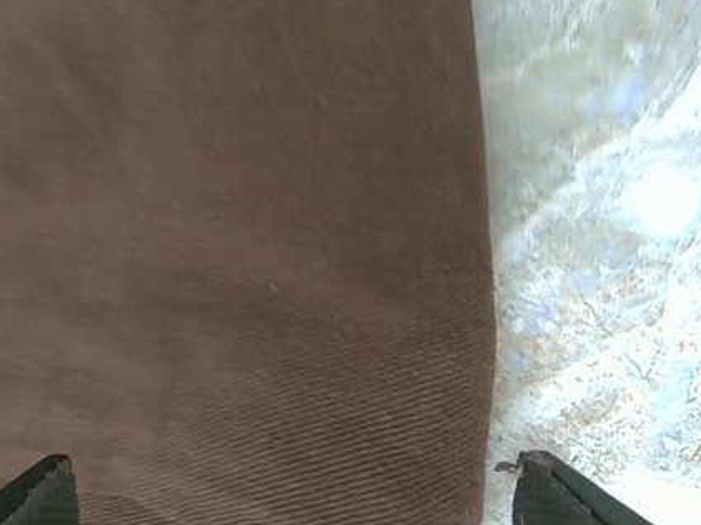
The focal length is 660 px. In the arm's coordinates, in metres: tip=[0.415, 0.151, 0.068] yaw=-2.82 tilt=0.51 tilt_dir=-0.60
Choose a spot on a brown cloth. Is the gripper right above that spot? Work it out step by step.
Brown cloth: at (117, 191)
Going straight down, the gripper lands at: (355, 416)
Gap right in the picture ≈ -0.064 m
Gap up in the picture ≈ 0.046 m
Picture right, in the arm's axes = (cos(yaw), sin(yaw)) = (cos(-2.82), sin(-2.82)) = (-0.949, -0.316)
Picture up, in the arm's axes = (-sin(yaw), cos(yaw)) = (0.316, -0.949)
Move = gap right × picture right + gap up × picture up = -0.064 × (-0.949, -0.316) + 0.046 × (0.316, -0.949) = (0.075, -0.023) m
Target = tip + move = (0.415, 0.151) + (0.075, -0.023) = (0.490, 0.128) m
Length of the move = √(0.075² + (-0.023)²) = 0.078 m
Lined up (within 0.02 m)? 0.078 ≥ 0.02, so no
